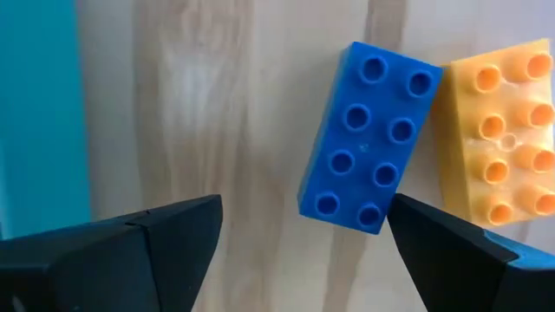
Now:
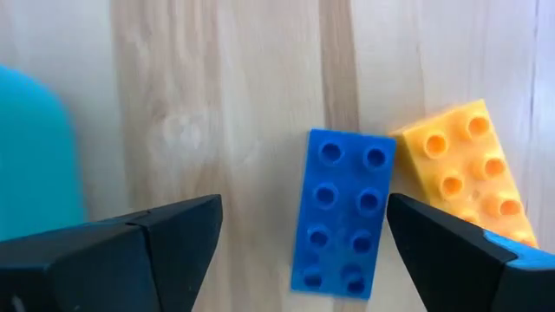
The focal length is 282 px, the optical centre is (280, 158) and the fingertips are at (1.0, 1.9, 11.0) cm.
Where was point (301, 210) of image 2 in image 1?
[326, 131]
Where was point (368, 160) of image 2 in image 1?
[410, 86]
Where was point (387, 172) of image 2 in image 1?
[427, 102]
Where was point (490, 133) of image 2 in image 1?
[546, 78]
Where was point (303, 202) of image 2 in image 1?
[329, 122]
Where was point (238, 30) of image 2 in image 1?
out of view
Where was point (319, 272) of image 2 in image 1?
[336, 197]
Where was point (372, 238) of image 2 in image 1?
[397, 170]
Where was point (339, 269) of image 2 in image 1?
[355, 199]
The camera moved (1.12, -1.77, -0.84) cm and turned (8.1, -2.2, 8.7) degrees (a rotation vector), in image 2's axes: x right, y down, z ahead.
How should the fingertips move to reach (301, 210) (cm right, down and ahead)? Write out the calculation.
Same point in image 1: (326, 131)
Lens distortion: small
Without the rotation = (326, 131) rotated by (-8.1, 2.2, -8.7) degrees = (335, 163)
Disparity in y = 163 - 210 = -47 px
Pixels from centre = 163 - 158 = 5 px
Depth = (focal length · move down - pixels from centre · move ahead) / disparity = (282 · (-1.77) - 5 · (-0.84)) / (-47) = (-499.14 - (-4.2)) / (-47) = -494.94 / (-47) = 10.5 cm
Right of the camera = (x - centre x) · depth / focal length = (301 - 280) · 10.5 / 282 = 0.8 cm
Down from the camera = (y - centre y) · depth / focal length = (210 - 158) · 10.5 / 282 = 1.9 cm
From the fingertips = (right, down, depth) - fingertips = (0.8, 1.9, 10.5) - (1.0, 1.9, 11.0) = (-0.2, 0.0, -0.5) cm
If I closed now, would that point be between the fingertips? yes
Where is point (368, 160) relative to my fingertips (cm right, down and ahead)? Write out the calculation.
Same point in image 1: (410, 86)
Lens distortion: small
Without the rotation = (410, 86) rotated by (-8.1, 2.2, -8.7) degrees = (410, 107)
Disparity in y = 107 - 160 = -53 px
Pixels from centre = 107 - 158 = -51 px
Depth = (focal length · move down - pixels from centre · move ahead) / disparity = (282 · (-1.77) - (-51) · (-0.84)) / (-53) = (-499.14 - 42.84) / (-53) = -541.98 / (-53) = 10.2 cm
Right of the camera = (x - centre x) · depth / focal length = (368 - 280) · 10.2 / 282 = 3.2 cm
Down from the camera = (y - centre y) · depth / focal length = (160 - 158) · 10.2 / 282 = 0.1 cm
From the fingertips = (right, down, depth) - fingertips = (3.2, 0.1, 10.2) - (1.0, 1.9, 11.0) = (2.2, -1.8, -0.8) cm
If I closed now, would that point be between the fingertips? no
